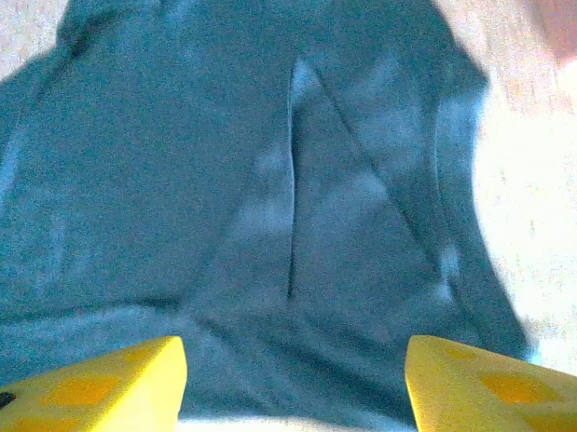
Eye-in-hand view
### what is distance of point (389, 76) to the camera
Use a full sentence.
The distance from the camera to point (389, 76) comes out to 211mm.

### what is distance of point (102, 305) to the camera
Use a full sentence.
The distance from the camera to point (102, 305) comes out to 329mm.

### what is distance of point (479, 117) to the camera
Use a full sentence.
The distance from the camera to point (479, 117) comes out to 199mm.

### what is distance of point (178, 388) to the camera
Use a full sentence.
The distance from the camera to point (178, 388) comes out to 89mm.

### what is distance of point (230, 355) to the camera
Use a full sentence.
The distance from the camera to point (230, 355) comes out to 290mm.

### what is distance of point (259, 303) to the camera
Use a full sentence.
The distance from the camera to point (259, 303) comes out to 271mm.

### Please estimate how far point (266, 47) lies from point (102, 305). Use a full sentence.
The vector from point (266, 47) to point (102, 305) has a length of 263mm.

